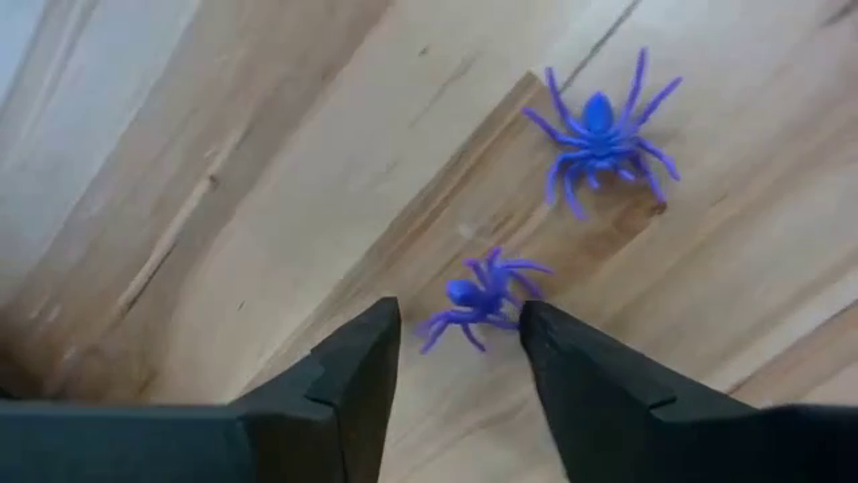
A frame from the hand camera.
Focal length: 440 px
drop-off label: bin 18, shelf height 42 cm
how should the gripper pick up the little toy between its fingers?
close gently around its body so the thin legs don't get bent.
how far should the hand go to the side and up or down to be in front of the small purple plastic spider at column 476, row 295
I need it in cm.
0.1 cm right, 0.9 cm up.
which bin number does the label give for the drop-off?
bin 18
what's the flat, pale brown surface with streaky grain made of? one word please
wood
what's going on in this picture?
a dark gripper is reaching over a wooden surface with two small purple-blue plastic spiders on it.
